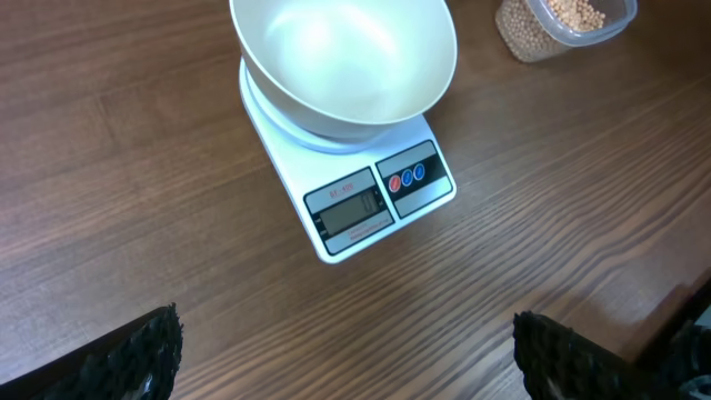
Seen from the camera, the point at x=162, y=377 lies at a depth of 9 cm.
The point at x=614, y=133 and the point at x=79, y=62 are 59 cm apart.
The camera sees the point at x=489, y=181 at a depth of 38 cm.
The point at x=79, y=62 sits 28 cm from the camera.
